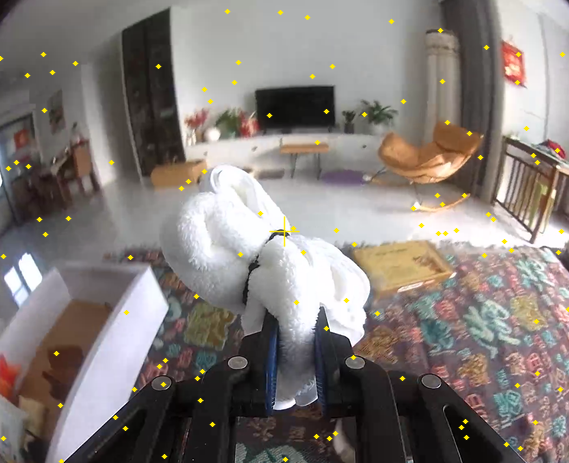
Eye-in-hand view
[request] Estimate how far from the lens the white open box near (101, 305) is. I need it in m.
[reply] roughly 0.41 m
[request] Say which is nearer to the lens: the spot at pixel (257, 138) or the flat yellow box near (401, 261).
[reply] the flat yellow box near (401, 261)
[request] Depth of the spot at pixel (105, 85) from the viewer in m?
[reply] roughly 2.72 m
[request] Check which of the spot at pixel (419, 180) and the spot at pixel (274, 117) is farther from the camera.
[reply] the spot at pixel (274, 117)
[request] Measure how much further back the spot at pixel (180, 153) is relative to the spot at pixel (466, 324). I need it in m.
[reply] roughly 2.61 m
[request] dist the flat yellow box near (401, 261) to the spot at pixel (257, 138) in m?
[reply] roughly 2.57 m
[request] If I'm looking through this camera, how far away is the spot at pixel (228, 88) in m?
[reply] roughly 2.62 m
